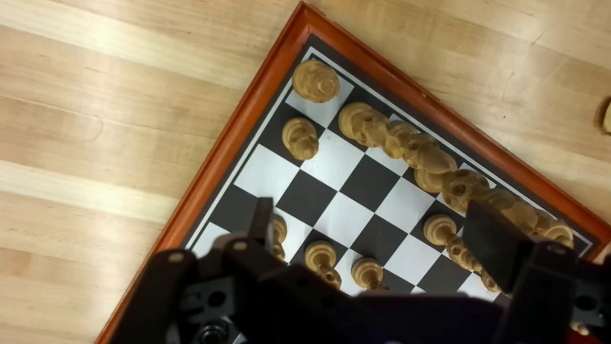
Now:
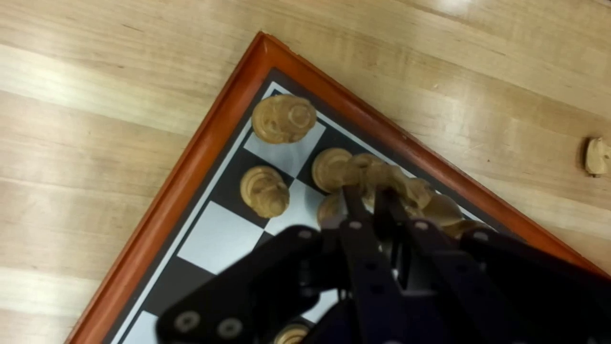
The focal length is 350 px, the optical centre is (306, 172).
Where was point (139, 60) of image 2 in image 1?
[203, 27]
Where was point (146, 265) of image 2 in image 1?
[211, 189]
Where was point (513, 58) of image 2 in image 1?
[542, 18]
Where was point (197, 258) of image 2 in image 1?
[248, 187]
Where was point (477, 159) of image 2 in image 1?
[493, 115]
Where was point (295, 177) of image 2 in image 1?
[326, 127]
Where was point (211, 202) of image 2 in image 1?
[259, 145]
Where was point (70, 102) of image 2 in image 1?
[153, 62]
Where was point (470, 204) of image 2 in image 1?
[478, 155]
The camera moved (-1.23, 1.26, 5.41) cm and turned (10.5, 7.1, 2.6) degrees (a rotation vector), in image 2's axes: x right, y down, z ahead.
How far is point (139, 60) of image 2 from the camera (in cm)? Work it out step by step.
In image 1: (203, 27)
Lens distortion: small
Without the rotation = (203, 27) rotated by (-10.5, -7.1, -2.6) degrees = (156, 99)
Disparity in y = 99 - 60 = 39 px
Pixels from centre = 99 - 172 = -73 px
Depth = (focal length * move down - pixels from centre * move ahead) / disparity = (350 * 1.26 - (-73) * 5.41) / 39 = (441 - (-394.93)) / 39 = 835.93 / 39 = 21.4 cm
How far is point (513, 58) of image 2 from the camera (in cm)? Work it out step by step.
In image 1: (542, 18)
Lens distortion: small
Without the rotation = (542, 18) rotated by (-10.5, -7.1, -2.6) degrees = (467, 89)
Disparity in x = 467 - 513 = -46 px
Pixels from centre = 467 - 306 = 161 px
Depth = (focal length * move right - pixels from centre * move ahead) / disparity = (350 * (-1.23) - 161 * 5.41) / (-46) = (-430.5 - 871.01) / (-46) = -1301.51 / (-46) = 28.3 cm
